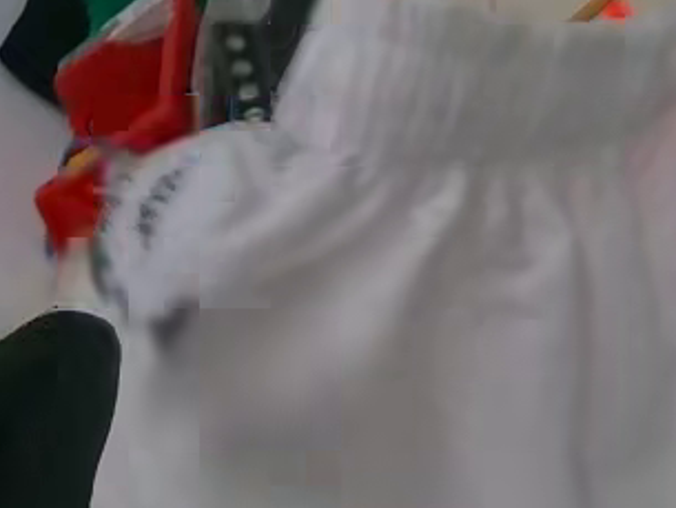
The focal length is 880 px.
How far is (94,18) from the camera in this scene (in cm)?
75.7

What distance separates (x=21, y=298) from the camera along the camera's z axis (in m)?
0.661

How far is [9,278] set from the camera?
66.0 cm

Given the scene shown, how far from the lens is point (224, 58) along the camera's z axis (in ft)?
1.690

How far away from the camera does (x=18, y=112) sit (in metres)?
0.712
